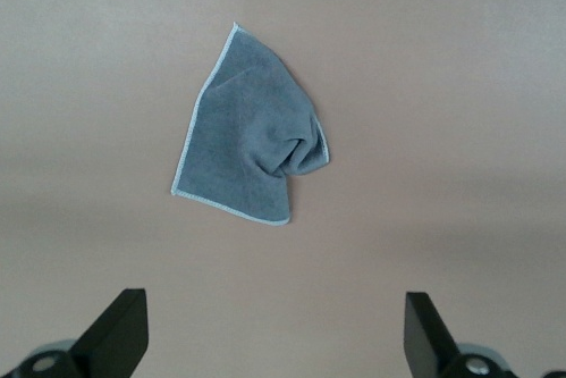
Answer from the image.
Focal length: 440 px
the towel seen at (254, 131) separation from fingertips ... 36 centimetres
